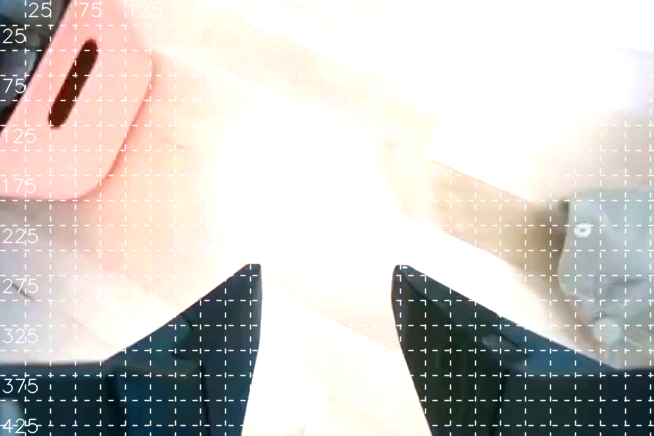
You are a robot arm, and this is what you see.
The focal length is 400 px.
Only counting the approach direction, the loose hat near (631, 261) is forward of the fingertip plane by 4.3 inches.
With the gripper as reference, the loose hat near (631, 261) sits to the right.
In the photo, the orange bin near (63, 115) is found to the left of the gripper.
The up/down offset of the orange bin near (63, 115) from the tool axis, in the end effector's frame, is 1.1 inches up.
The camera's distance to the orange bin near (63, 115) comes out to 9.9 inches.
